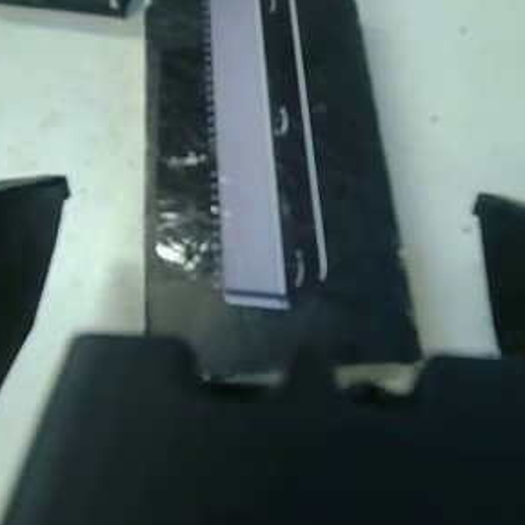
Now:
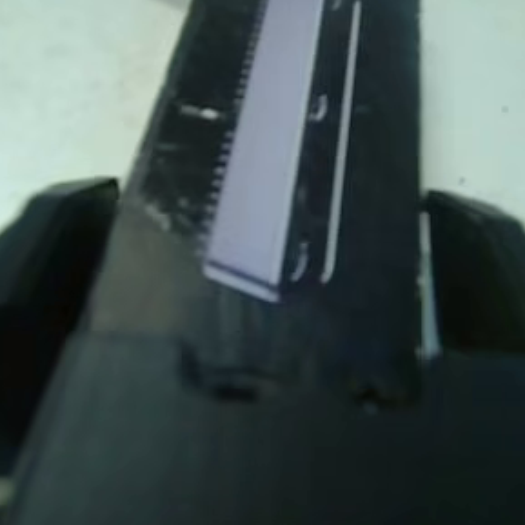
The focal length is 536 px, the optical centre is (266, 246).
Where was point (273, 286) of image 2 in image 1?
[282, 295]
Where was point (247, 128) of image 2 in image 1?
[226, 162]
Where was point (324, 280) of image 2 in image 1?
[321, 278]
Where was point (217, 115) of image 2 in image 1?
[198, 159]
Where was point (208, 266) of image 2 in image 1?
[227, 294]
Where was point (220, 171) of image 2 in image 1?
[215, 210]
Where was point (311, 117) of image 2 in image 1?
[277, 132]
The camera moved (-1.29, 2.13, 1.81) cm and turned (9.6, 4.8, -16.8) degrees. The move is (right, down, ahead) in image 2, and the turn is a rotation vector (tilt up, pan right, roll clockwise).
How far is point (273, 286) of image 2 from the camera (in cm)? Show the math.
In image 1: (282, 295)
Lens distortion: small
Corrected for the turn = (282, 295) rotated by (-9.6, -4.8, 16.8) degrees = (209, 383)
Parallax in y = 383 − 286 = 97 px
Pixels from centre = 383 − 246 = 137 px
Depth = (focal length × move down − pixels from centre × move ahead) / parallax = (536 × 2.13 − 137 × 1.81) / 97 = (1141.68 − 247.97) / 97 = 893.71 / 97 = 9.2 cm
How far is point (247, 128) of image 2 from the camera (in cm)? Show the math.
In image 1: (226, 162)
Lens distortion: small
Corrected for the turn = (226, 162) rotated by (-9.6, -4.8, 16.8) degrees = (195, 237)
Parallax in y = 237 − 128 = 109 px
Pixels from centre = 237 − 246 = -9 px
Depth = (focal length × move down − pixels from centre × move ahead) / parallax = (536 × 2.13 − (-9) × 1.81) / 109 = (1141.68 − (-16.29)) / 109 = 1157.97 / 109 = 10.6 cm
